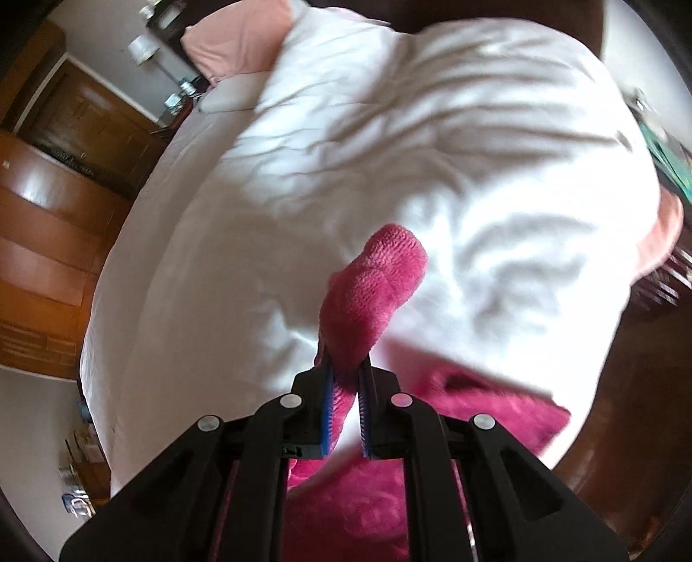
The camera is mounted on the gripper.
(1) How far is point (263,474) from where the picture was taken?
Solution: 0.047 meters
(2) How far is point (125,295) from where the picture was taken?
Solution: 0.835 meters
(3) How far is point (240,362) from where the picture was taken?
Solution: 0.376 meters
